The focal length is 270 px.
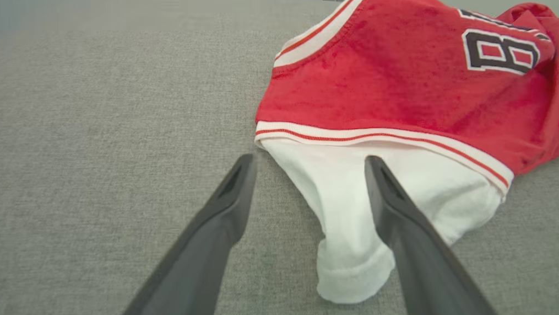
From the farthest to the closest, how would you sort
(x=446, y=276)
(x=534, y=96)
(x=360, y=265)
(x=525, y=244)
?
(x=534, y=96), (x=525, y=244), (x=360, y=265), (x=446, y=276)

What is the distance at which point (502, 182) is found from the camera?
5.40 inches

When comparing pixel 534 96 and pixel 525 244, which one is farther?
pixel 534 96

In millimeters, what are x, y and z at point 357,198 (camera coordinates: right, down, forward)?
(38, 20, 129)

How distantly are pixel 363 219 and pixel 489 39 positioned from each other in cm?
14.3

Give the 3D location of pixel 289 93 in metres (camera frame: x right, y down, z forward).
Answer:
(0.007, -0.047, 0.195)

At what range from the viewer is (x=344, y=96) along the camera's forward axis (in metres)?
0.188

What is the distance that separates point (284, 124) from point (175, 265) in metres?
0.128

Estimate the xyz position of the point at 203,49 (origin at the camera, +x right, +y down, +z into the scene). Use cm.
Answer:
(-7.3, -10.5, 26.3)

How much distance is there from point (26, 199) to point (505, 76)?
0.993 ft

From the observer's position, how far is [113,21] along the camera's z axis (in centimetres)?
31.1

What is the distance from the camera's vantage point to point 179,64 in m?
0.244

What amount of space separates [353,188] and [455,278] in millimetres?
77

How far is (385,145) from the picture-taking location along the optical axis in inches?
6.27

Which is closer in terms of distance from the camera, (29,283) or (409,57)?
(29,283)

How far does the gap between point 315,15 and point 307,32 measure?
15.1cm

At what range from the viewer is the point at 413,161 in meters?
0.146

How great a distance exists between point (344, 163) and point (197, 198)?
0.289 ft

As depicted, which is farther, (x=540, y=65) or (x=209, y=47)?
(x=209, y=47)

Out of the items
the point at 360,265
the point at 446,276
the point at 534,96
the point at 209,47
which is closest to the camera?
the point at 446,276

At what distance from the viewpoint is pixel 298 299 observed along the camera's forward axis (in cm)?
13.7

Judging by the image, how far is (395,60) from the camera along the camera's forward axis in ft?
0.567

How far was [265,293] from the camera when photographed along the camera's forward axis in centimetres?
13.8
